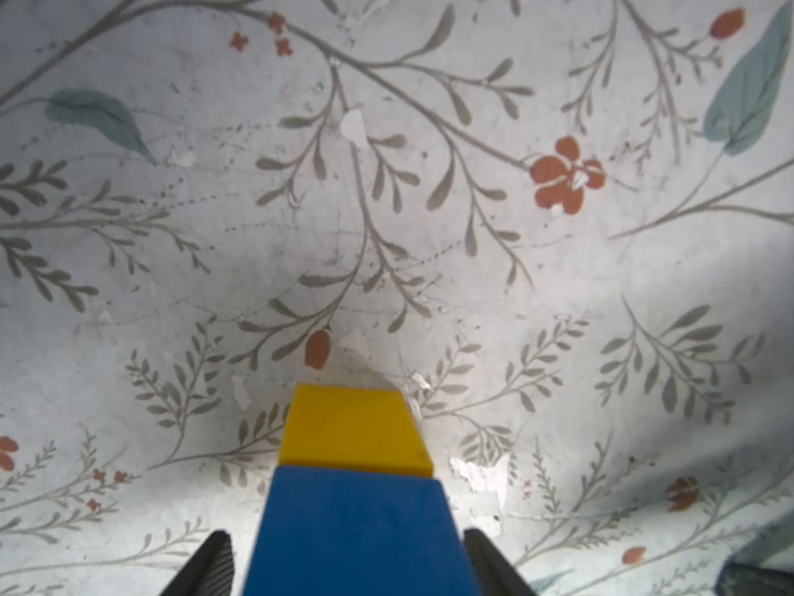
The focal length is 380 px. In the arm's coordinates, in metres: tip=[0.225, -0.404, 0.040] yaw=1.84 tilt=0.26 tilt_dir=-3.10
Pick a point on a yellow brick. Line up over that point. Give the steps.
Yellow brick: at (352, 429)
Where the gripper would land: (338, 488)
Offset right in the picture ~ 0.002 m
Offset up in the picture ~ 0.031 m
Picture right, in the arm's axes = (cos(yaw), sin(yaw)) = (cos(1.84), sin(1.84)) = (-0.266, 0.964)
Picture up, in the arm's axes = (-sin(yaw), cos(yaw)) = (-0.964, -0.266)
Move = offset right * picture right + offset up * picture up = 0.002 * (-0.266, 0.964) + 0.031 * (-0.964, -0.266) = (-0.030, -0.006) m
Target = tip + move = (0.225, -0.404) + (-0.030, -0.006) = (0.195, -0.410) m
Length of the move = sqrt((-0.030)**2 + (-0.006)**2) = 0.031 m
Lined up before moving (within 0.02 m)? 0.031 >= 0.02, so no
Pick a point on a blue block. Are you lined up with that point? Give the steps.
Blue block: at (360, 592)
Where the gripper would land: (338, 488)
Offset right in the picture ~ -0.001 m
Offset up in the picture ~ 0.028 m (as if seen from straight overhead; perspective puts the point's pixel below the landing spot)
Picture right, in the arm's axes = (cos(yaw), sin(yaw)) = (cos(1.84), sin(1.84)) = (-0.266, 0.964)
Picture up, in the arm's axes = (-sin(yaw), cos(yaw)) = (-0.964, -0.266)
Move = offset right * picture right + offset up * picture up = -0.001 * (-0.266, 0.964) + 0.028 * (-0.964, -0.266) = (-0.027, -0.008) m
Target = tip + move = (0.225, -0.404) + (-0.027, -0.008) = (0.198, -0.412) m
Length of the move = sqrt((-0.027)**2 + (-0.008)**2) = 0.028 m
Lined up (within 0.02 m)? 0.028 >= 0.02, so no
